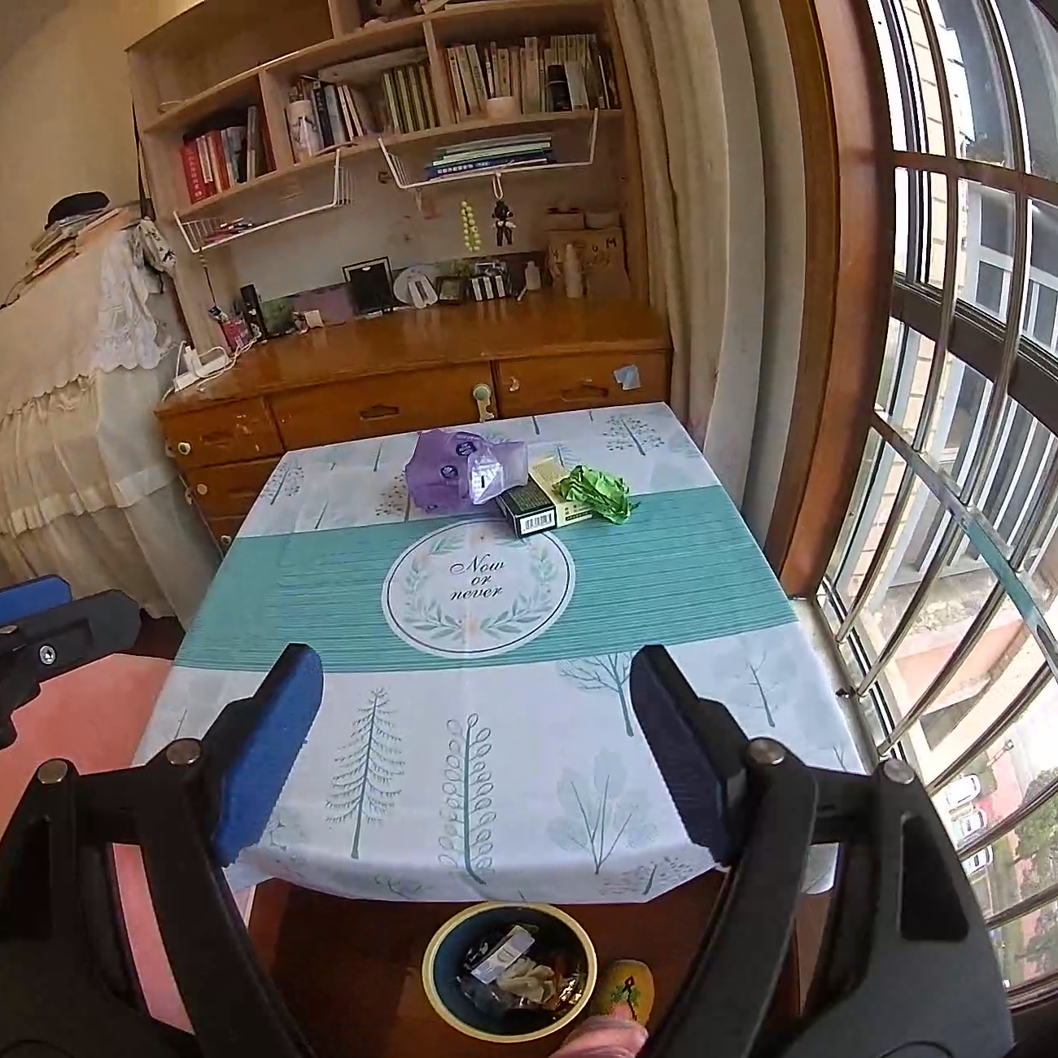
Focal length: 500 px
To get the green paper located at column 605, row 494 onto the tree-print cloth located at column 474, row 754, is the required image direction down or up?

Down.

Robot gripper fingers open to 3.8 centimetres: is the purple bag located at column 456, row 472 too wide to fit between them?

Yes.

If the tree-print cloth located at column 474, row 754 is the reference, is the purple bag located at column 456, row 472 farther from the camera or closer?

Farther.

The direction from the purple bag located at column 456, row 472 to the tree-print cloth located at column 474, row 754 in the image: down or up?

Down.

